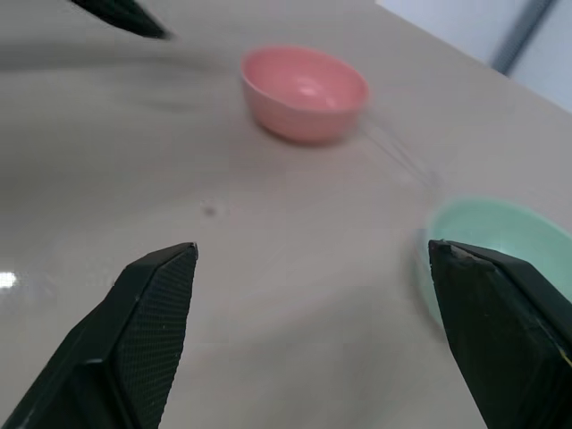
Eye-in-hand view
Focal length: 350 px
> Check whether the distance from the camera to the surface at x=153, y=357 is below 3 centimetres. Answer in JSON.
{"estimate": false}
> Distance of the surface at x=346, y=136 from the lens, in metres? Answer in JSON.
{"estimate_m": 0.382}
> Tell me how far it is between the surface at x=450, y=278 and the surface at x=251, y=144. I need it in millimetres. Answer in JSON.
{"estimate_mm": 275}
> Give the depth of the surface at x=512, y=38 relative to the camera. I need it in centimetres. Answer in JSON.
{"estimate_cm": 85.1}
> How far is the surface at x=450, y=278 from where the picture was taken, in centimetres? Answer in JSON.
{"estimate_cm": 8.9}
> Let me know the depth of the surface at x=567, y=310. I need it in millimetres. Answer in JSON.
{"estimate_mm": 62}
